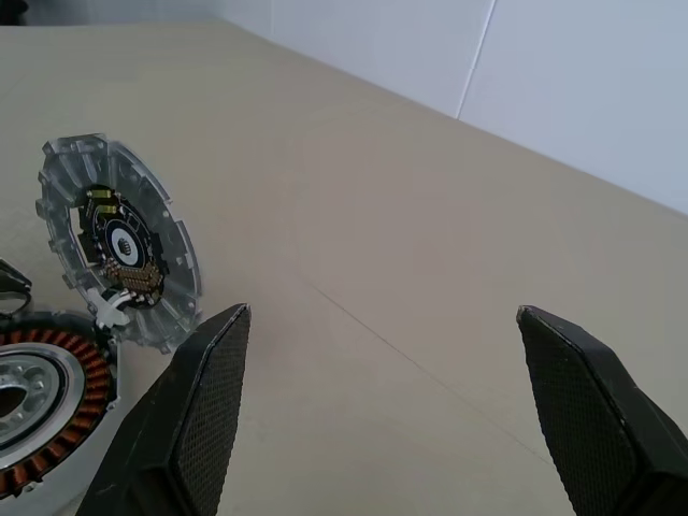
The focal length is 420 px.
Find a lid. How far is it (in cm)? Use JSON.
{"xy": [120, 244], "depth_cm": 16.6}
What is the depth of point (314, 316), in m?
0.259
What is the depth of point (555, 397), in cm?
8.6
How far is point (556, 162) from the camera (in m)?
0.578
